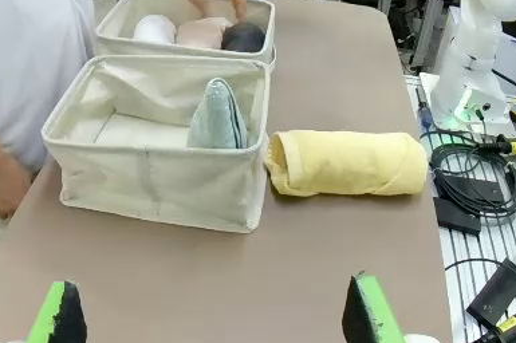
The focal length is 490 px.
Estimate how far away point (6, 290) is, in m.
0.556
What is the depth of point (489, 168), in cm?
93.7
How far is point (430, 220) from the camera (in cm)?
65.0
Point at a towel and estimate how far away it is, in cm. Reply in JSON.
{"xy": [308, 164], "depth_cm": 64.3}
